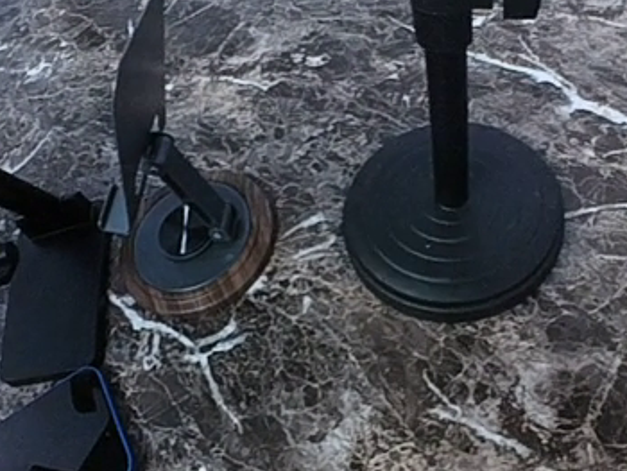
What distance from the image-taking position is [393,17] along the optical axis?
405 mm

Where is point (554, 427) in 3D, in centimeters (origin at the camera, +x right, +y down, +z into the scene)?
(10.4, 8.2, 24.2)

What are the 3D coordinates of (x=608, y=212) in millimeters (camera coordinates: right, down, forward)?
(149, -13, 288)

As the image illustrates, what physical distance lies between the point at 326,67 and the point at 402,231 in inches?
5.97

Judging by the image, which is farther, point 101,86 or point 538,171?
point 101,86

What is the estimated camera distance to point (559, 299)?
272 millimetres

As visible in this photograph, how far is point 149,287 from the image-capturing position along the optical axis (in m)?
0.323

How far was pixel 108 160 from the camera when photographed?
40.0 centimetres

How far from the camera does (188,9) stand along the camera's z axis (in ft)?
1.551

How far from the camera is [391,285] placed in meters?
0.282

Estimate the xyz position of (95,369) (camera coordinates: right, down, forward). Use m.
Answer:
(-0.115, 0.070, 0.305)

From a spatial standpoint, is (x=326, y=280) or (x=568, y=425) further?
(x=326, y=280)

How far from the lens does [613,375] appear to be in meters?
0.246

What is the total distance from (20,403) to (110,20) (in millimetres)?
340

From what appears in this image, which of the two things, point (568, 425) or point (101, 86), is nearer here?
point (568, 425)

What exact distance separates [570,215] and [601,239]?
0.066 feet

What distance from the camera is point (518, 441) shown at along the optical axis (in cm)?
24.3

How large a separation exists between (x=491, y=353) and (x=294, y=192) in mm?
142

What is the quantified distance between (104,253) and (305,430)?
0.164 meters

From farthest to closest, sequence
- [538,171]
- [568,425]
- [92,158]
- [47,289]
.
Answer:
[92,158], [47,289], [538,171], [568,425]

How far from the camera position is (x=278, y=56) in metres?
0.410

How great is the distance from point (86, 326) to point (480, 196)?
22.0 centimetres

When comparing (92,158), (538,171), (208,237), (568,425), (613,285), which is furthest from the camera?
(92,158)
